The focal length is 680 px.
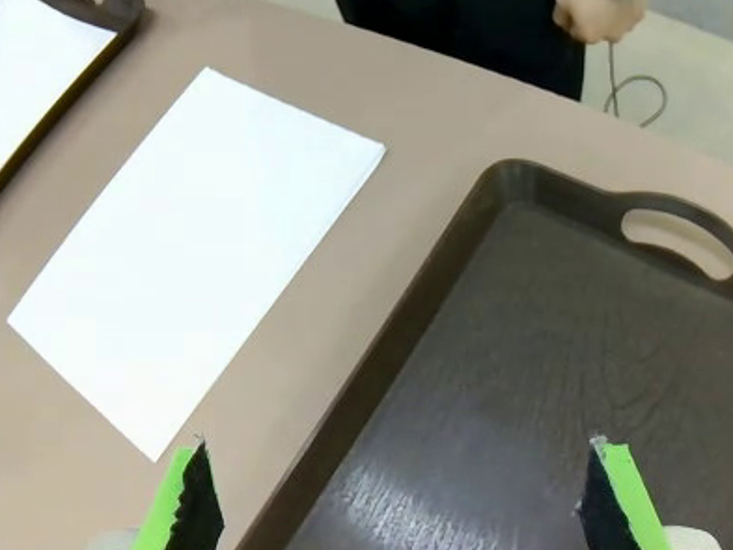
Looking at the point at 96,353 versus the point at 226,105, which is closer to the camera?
the point at 96,353

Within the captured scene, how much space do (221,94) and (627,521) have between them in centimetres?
56.0

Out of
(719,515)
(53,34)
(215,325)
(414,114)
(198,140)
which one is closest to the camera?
(719,515)

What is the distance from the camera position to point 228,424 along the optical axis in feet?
1.50

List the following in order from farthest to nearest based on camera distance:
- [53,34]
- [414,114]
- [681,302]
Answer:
[53,34], [414,114], [681,302]

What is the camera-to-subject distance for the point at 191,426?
463mm

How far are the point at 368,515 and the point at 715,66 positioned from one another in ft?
5.30

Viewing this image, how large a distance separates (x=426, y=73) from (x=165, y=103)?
0.25m

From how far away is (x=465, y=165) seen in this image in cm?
50.3

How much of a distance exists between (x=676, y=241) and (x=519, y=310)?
12.2 centimetres

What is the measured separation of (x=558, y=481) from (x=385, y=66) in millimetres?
370

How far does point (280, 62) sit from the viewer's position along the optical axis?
59.4cm

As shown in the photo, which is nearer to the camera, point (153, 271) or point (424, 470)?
point (424, 470)

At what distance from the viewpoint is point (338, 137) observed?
0.54 m

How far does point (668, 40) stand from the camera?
63.06 inches

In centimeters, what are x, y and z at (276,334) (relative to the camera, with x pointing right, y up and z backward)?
(-6.4, -4.3, -47.9)

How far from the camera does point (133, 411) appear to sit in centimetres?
47.8

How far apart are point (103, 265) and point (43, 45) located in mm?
343

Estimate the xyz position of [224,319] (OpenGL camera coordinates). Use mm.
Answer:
(-106, -34, -493)

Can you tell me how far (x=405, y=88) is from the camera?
549 millimetres

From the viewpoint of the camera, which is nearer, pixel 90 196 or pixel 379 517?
pixel 379 517

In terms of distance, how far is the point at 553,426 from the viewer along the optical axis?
0.40 metres

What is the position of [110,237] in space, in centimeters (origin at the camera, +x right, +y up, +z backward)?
(-22.1, 3.1, -55.3)
